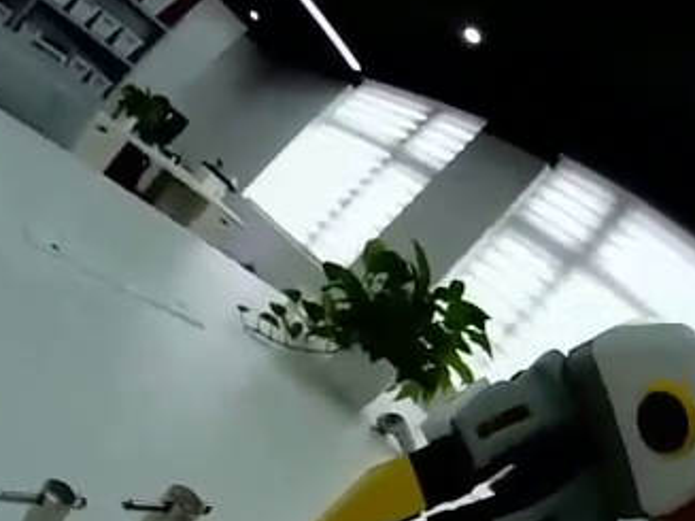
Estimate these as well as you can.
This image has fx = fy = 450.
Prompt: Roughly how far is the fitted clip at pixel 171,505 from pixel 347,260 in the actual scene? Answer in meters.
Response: 3.25

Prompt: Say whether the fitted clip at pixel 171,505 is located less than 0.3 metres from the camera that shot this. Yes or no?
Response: yes

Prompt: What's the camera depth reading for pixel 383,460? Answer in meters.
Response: 0.76

